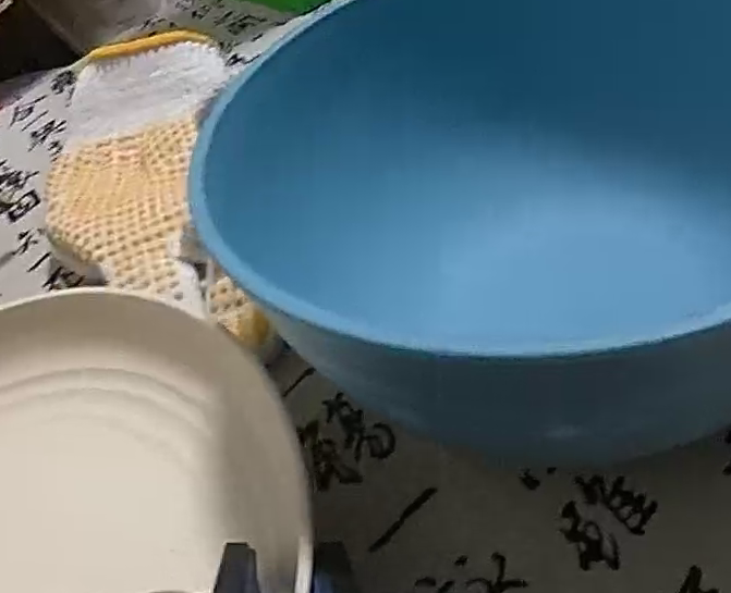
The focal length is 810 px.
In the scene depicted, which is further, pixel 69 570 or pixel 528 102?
pixel 528 102

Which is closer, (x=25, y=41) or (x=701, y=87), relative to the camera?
(x=701, y=87)

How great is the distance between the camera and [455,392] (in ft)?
0.40

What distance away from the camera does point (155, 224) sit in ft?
0.86

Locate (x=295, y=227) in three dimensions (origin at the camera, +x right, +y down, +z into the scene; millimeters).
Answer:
(-16, -16, 192)

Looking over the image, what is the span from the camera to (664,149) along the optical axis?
21.5 cm

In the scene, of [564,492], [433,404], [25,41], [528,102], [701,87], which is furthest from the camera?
[25,41]

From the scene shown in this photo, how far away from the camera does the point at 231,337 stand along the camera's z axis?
18.8 centimetres

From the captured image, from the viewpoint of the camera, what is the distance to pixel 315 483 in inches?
7.56

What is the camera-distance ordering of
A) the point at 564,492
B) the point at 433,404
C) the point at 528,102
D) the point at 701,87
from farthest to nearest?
the point at 528,102 → the point at 701,87 → the point at 564,492 → the point at 433,404

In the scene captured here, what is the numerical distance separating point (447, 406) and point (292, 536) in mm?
42

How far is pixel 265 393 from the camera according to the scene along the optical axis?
6.97 inches

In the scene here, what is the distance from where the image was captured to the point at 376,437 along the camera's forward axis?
0.20 meters

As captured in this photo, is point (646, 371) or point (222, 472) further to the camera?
point (222, 472)

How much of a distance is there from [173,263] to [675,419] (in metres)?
0.17

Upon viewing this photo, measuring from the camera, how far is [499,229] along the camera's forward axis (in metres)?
0.23

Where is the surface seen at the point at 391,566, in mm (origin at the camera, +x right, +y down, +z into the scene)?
(6, 59, 172)

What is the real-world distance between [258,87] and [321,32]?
0.03 metres

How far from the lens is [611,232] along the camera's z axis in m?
0.22

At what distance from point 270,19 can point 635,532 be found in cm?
33.5

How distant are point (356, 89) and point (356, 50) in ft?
0.04

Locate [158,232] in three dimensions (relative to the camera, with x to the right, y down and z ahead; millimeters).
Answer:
(-67, -22, 260)
